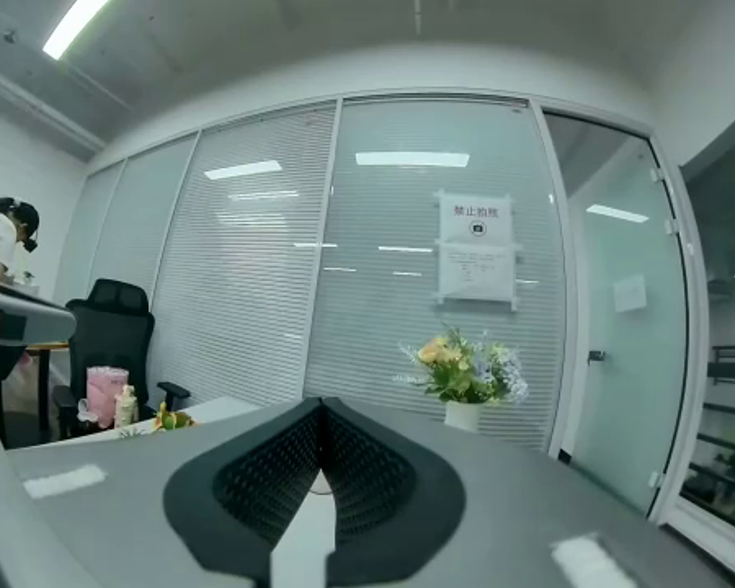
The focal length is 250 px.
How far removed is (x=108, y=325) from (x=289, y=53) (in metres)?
2.209

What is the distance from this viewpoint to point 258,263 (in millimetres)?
1110

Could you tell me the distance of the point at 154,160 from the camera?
1.378 m

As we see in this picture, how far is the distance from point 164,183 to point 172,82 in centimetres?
152.7

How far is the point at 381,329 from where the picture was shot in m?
1.009

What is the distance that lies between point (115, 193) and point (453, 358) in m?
2.752

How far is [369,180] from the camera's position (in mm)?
1099

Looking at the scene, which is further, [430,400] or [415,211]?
[415,211]

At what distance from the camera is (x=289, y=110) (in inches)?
48.43

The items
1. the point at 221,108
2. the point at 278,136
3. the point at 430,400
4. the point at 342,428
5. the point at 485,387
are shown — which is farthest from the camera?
the point at 221,108

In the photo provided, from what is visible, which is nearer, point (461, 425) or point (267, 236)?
point (461, 425)

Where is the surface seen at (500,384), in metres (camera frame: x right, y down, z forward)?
(0.229, 0.155, 0.397)

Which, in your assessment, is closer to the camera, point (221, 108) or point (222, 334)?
point (222, 334)

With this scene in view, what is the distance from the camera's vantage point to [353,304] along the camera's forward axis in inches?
40.69

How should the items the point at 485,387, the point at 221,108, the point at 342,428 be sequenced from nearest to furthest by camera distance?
the point at 342,428
the point at 485,387
the point at 221,108

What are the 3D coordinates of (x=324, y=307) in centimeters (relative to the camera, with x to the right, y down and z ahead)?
(-18.4, 6.0, 104.3)

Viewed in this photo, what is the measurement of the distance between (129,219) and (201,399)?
4.914 feet

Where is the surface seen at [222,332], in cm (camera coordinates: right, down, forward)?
(-70.7, 19.9, 108.7)

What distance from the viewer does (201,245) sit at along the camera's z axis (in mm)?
1176

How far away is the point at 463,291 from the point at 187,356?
139.1 cm

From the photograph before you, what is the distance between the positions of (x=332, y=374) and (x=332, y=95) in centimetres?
150.8

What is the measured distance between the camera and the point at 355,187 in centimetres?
110.3

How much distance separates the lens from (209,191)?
48.24 inches
